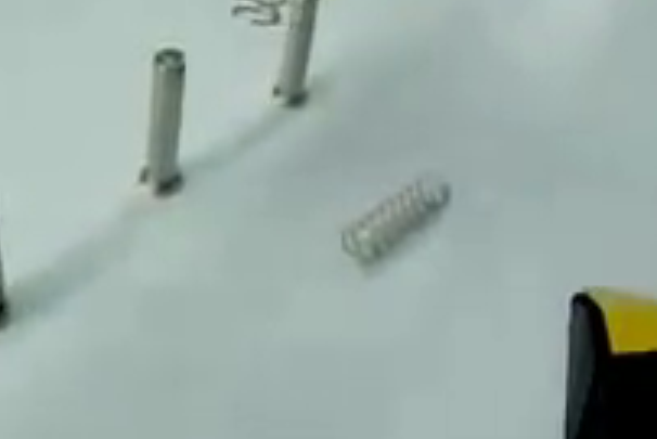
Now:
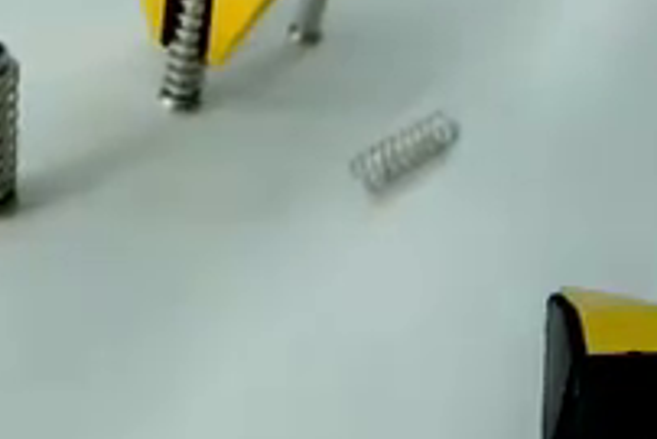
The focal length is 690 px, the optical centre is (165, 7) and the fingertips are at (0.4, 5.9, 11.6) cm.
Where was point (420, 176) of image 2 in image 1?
[411, 242]
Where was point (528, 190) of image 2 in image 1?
[525, 233]
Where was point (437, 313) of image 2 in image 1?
[434, 383]
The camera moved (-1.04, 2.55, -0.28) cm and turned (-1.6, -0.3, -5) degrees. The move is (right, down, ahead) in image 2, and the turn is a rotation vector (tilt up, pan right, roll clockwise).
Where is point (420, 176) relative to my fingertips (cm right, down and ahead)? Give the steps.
In image 1: (411, 242)
Lens distortion: too large to triangulate
Depth ≈ 24.8 cm
Right of the camera ≈ 9.8 cm
Down from the camera ≈ 6.5 cm
From the fingertips = (right, down, depth) − fingertips = (9.8, 6.5, 24.8) − (0.4, 5.9, 11.6) = (9.4, 0.6, 13.2) cm
Would closing now pinch that exact spot? no
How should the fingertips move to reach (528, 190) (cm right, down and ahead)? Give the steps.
In image 1: (525, 233)
Lens distortion: too large to triangulate
Depth ≈ 24.6 cm
Right of the camera ≈ 14.7 cm
Down from the camera ≈ 7.4 cm
From the fingertips = (right, down, depth) − fingertips = (14.7, 7.4, 24.6) − (0.4, 5.9, 11.6) = (14.3, 1.5, 13.0) cm
Would closing now pinch that exact spot? no
